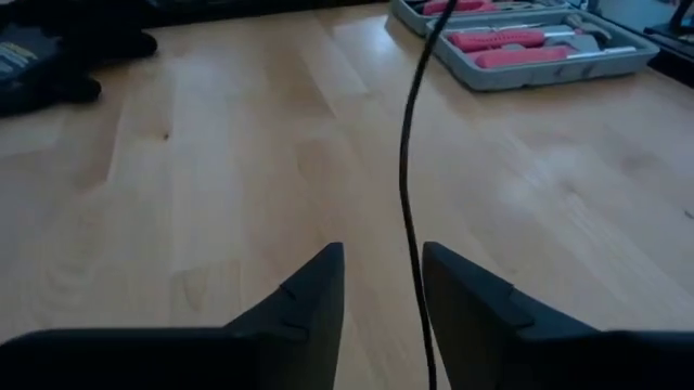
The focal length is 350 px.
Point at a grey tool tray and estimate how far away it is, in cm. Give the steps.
Position in the image: (540, 74)
Edges: (439, 57), (644, 38)
Size in pixels = √((644 − 439)² + (57 − 38)²) = 206 px
Real size ≈ 20.7 cm
Depth = focal length × real size / size in pixels = 350 × 20.7 / 206 = 35.2 cm
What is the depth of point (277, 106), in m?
0.311
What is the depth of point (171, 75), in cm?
34.9
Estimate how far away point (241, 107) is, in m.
0.309
